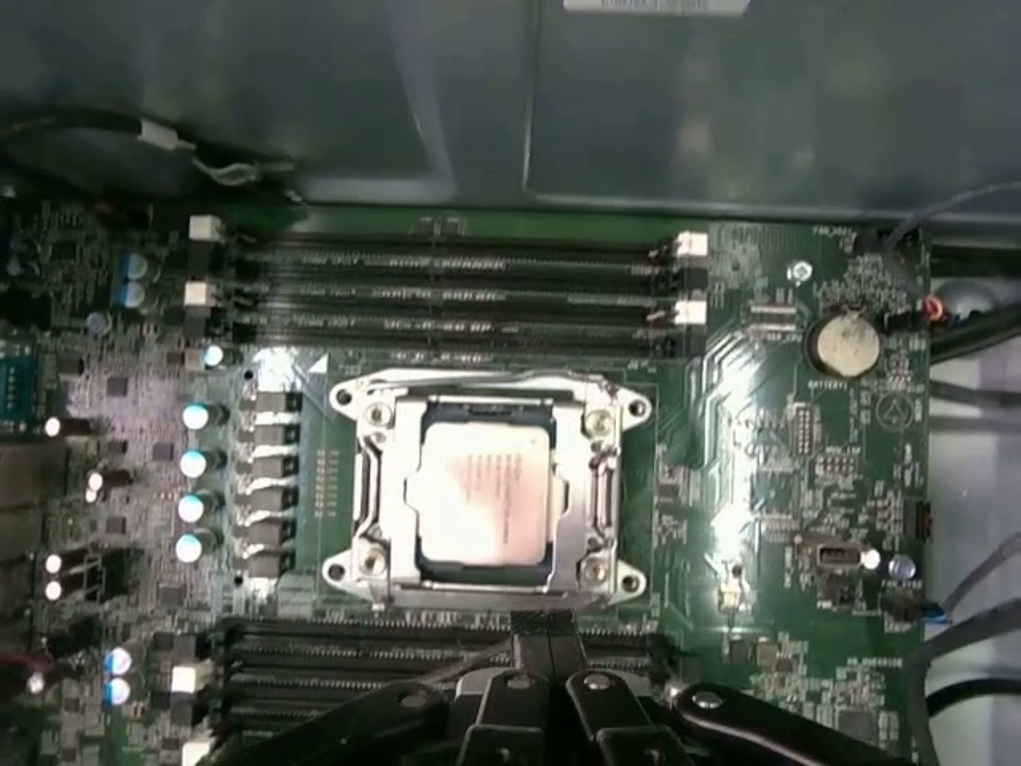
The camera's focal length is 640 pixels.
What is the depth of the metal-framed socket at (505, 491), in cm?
20.1
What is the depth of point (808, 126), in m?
0.146
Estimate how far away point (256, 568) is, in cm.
19.6
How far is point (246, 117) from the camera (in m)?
0.157
